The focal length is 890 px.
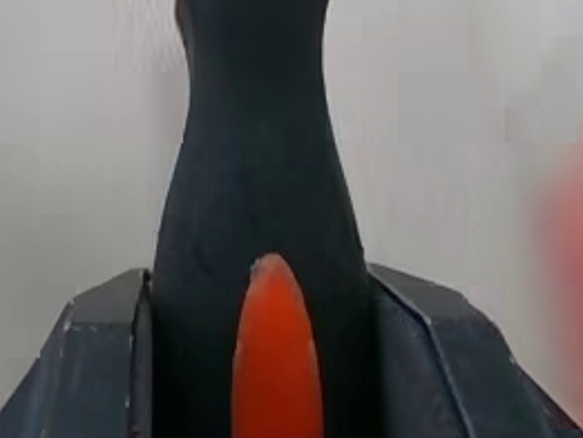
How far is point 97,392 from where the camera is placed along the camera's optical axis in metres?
0.066

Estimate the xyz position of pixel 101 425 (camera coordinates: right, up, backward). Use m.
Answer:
(-0.014, -0.015, -0.063)

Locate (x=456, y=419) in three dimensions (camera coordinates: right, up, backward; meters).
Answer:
(0.012, -0.015, -0.067)

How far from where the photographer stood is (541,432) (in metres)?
0.067

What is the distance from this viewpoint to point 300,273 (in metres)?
0.081

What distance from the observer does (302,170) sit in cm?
8.5

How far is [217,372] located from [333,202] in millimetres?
20

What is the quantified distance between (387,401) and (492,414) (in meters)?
0.014

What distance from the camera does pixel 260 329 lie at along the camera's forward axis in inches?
3.10

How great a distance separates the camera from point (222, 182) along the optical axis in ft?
0.274

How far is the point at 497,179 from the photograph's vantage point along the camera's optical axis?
15.1 centimetres

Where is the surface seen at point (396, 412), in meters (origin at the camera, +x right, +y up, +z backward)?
(0.009, -0.017, -0.077)

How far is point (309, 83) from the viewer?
8.9 cm

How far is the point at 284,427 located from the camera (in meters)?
0.077
